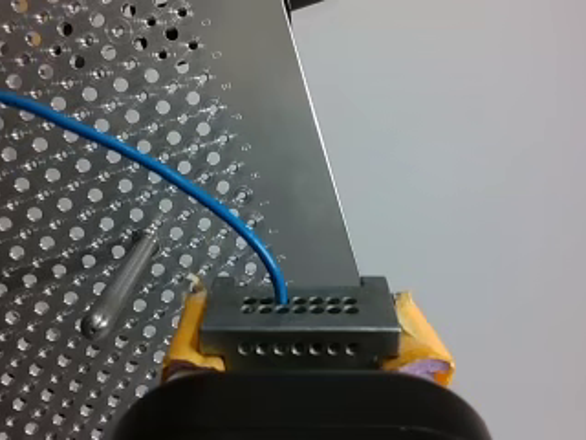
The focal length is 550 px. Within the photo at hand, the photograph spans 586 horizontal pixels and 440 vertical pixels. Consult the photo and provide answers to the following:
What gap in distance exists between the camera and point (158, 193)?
36.4 centimetres

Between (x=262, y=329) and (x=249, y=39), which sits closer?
(x=262, y=329)

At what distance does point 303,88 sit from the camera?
0.36 m

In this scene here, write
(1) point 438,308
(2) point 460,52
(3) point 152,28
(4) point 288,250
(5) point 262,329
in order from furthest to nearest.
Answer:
(1) point 438,308, (2) point 460,52, (4) point 288,250, (3) point 152,28, (5) point 262,329

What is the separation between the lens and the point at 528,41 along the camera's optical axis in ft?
1.38

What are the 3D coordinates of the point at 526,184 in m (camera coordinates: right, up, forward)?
(0.182, 0.028, 0.434)

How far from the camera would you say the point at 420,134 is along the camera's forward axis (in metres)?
0.42

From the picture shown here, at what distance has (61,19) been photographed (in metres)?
0.34

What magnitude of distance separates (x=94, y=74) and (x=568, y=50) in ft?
1.13

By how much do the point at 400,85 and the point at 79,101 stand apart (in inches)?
8.84

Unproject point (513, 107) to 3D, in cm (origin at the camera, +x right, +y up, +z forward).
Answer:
(16.8, 8.6, 42.6)

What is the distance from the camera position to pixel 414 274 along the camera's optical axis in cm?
43.6

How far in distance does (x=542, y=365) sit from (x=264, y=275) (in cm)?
25.5

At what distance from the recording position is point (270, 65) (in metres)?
0.36

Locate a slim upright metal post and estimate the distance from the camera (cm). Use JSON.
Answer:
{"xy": [119, 283], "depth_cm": 26.2}

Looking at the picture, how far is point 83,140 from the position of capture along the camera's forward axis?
13.86 inches

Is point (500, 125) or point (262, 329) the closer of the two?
point (262, 329)

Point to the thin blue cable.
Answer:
[129,153]

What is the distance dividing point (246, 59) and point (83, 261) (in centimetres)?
17.0
